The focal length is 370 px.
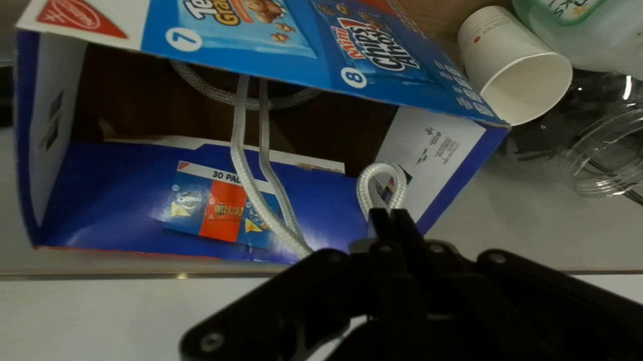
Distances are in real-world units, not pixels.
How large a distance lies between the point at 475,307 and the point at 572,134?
39.2 cm

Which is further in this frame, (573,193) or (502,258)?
(573,193)

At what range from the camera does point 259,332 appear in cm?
8.8

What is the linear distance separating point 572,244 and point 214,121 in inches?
16.52

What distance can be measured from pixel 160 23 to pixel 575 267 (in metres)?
0.457

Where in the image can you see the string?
(381, 168)

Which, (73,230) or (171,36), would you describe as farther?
(73,230)

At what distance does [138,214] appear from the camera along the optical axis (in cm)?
25.9

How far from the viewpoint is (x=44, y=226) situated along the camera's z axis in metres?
0.241

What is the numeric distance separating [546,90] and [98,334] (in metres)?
0.428

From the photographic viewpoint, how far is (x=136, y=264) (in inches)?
11.08

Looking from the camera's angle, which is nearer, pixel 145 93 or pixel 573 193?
pixel 145 93

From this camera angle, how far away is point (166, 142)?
0.280 m

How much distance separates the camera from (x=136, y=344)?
0.806ft

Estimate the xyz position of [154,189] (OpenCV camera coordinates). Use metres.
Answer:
(-0.121, 0.005, 0.266)

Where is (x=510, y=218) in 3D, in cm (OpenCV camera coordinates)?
(21.8, 4.2, 42.8)

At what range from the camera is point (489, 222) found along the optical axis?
413 mm

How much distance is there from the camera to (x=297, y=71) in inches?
7.19

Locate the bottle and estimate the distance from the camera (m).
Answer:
(605,42), 0.297 m
